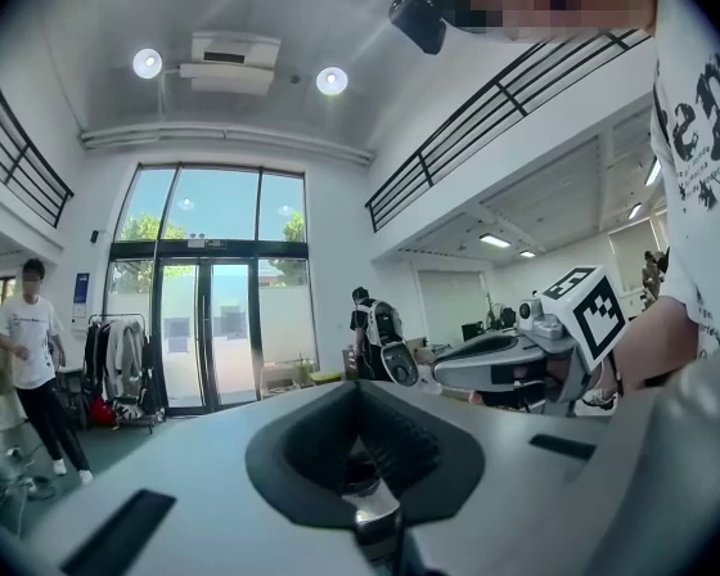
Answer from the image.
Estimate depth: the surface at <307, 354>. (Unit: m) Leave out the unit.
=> 3.68
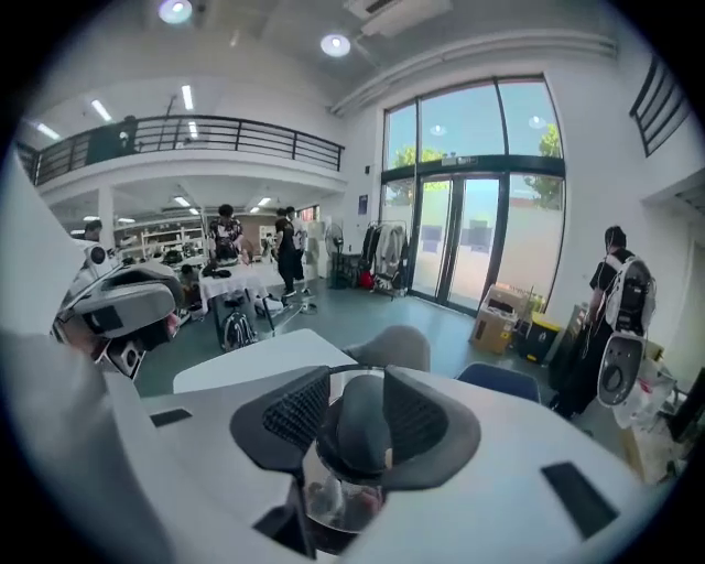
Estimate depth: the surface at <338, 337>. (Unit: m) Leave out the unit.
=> 2.43
